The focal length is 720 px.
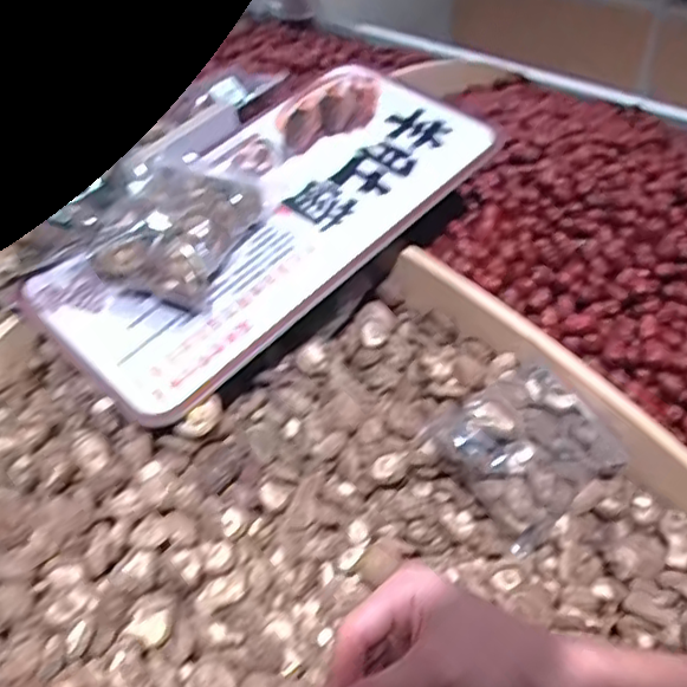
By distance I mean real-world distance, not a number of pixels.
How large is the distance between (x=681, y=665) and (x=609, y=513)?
347 millimetres

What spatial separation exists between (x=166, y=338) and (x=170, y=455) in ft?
0.34

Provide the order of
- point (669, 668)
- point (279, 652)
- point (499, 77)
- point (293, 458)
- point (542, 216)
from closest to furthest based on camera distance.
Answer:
point (669, 668) < point (279, 652) < point (293, 458) < point (542, 216) < point (499, 77)

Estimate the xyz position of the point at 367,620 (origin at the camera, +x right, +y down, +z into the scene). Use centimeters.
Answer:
(1.2, 14.0, 36.3)

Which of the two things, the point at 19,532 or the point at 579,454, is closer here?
the point at 19,532

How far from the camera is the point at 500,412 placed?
63.4 cm

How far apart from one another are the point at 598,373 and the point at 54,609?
0.53 m

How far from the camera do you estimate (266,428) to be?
2.204 feet

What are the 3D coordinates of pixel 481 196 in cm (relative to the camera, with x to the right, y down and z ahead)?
(16.6, -17.6, 85.9)

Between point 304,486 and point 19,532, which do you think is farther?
point 304,486

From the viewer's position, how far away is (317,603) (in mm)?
612

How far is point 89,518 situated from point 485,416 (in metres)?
0.34

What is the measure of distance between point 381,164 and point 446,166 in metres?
0.07

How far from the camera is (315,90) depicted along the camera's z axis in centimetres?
84.8

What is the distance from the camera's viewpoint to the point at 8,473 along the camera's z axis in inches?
24.43

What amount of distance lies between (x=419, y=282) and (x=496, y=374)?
0.13 m

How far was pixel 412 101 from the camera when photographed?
81.6 cm

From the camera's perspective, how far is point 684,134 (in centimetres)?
125.2

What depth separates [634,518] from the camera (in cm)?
69.8

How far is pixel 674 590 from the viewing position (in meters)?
0.63

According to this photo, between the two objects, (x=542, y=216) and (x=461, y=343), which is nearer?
(x=461, y=343)

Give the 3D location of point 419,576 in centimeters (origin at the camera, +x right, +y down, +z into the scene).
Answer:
(3.9, 12.0, 37.0)

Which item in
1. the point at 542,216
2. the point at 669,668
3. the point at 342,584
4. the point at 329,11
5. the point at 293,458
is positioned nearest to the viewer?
the point at 669,668
